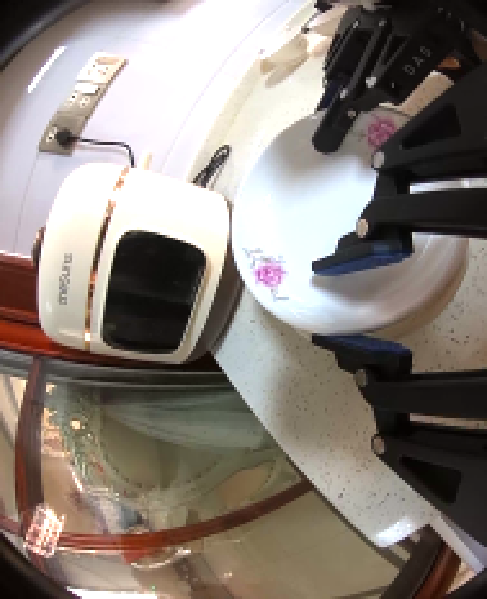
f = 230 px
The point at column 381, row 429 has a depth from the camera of 6.5 centimeters.
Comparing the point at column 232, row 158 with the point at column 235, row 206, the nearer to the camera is the point at column 235, row 206.
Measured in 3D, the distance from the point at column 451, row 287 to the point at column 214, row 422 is 57.0 centimeters.
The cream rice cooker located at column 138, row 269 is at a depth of 16.3 centimeters.
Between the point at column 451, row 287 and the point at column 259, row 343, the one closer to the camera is the point at column 451, row 287.
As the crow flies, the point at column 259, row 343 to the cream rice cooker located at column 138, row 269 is 12.8 centimeters.
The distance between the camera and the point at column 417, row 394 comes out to 4.9 centimeters.
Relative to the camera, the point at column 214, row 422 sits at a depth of 51.7 centimeters.
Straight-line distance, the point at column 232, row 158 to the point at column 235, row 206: 27.9 centimeters.
